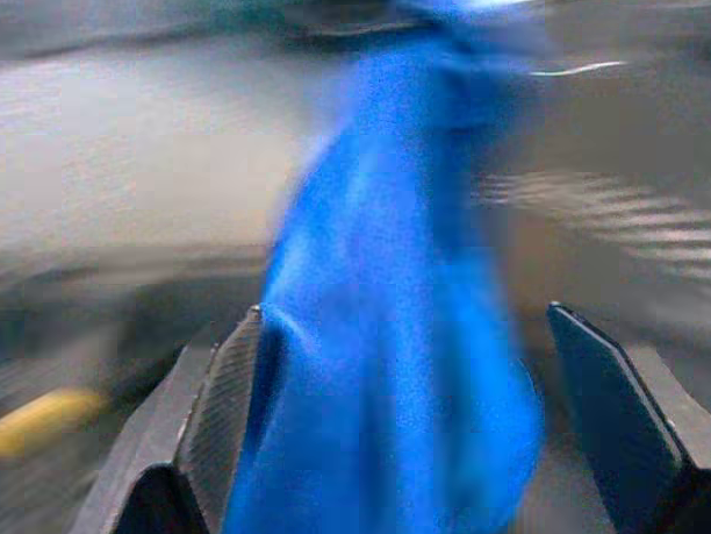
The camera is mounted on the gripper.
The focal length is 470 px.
Q: How much farther than the point at (557, 313) is the point at (696, 239) from the camera? Give it in centimeters. Digits only.
A: 18.2
Q: How much farther than the point at (691, 476) is the point at (301, 343) from the camera? Give it in centimeters. Digits only.
A: 4.4
Q: How much farther than the point at (144, 484) is the point at (633, 344) from the camera? Give it in centimeters. Digits only.
A: 2.0
